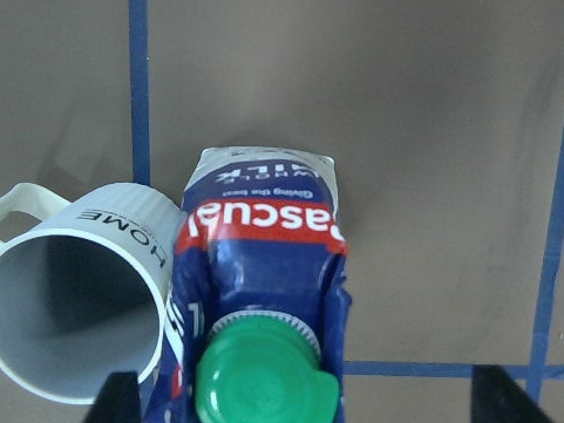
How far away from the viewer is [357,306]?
1.104ft

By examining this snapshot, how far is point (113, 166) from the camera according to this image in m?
0.311

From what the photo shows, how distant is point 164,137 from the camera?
1.003 feet

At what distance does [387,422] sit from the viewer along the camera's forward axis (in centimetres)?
36.0

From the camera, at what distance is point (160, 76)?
296 mm

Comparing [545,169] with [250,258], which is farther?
[545,169]

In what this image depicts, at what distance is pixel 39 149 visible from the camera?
307 millimetres

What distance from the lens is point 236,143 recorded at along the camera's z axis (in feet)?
1.008

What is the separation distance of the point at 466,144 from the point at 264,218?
0.187m

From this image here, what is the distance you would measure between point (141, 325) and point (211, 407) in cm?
17.7

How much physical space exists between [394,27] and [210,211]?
178 mm

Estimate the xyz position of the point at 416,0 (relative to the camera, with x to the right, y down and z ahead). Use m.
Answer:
(0.071, -0.112, 0.286)

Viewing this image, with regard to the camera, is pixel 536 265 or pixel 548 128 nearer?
pixel 548 128

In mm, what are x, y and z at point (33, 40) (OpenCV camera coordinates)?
(-136, -94, 289)

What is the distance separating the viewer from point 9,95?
29.8 centimetres

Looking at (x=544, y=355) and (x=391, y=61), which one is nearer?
(x=391, y=61)

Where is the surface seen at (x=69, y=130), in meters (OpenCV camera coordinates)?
(-0.121, -0.046, 0.304)

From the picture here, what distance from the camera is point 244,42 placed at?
0.291m

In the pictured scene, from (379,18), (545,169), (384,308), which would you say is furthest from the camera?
(384,308)

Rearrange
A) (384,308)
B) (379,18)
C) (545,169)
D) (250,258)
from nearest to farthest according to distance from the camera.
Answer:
(250,258), (379,18), (545,169), (384,308)

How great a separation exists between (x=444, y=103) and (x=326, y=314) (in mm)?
192

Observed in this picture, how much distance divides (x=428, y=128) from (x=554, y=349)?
16.2 cm

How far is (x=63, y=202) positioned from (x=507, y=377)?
25.1 cm
